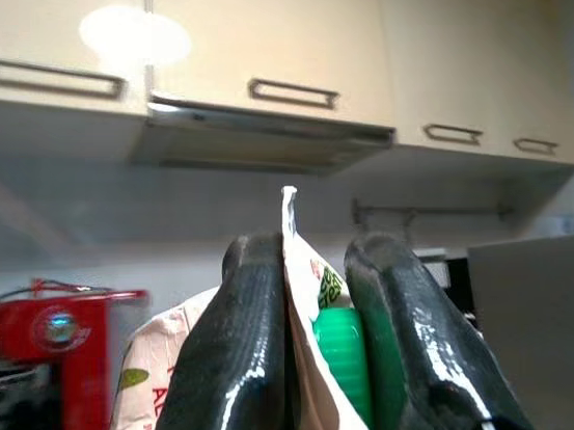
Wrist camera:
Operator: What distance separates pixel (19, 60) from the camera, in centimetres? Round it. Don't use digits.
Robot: Sixty-three centimetres
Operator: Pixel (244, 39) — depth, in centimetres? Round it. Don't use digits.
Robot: Eighty-three centimetres
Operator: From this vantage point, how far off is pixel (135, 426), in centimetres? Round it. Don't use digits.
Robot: Ten centimetres
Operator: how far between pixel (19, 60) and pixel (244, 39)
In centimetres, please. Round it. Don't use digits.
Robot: Forty centimetres
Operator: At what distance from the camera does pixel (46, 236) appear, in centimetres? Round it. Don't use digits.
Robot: Ninety centimetres
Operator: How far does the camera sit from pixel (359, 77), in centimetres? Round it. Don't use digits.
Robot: Ninety-five centimetres
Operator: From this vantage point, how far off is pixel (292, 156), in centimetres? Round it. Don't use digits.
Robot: One hundred four centimetres
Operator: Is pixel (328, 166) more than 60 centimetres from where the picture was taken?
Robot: Yes
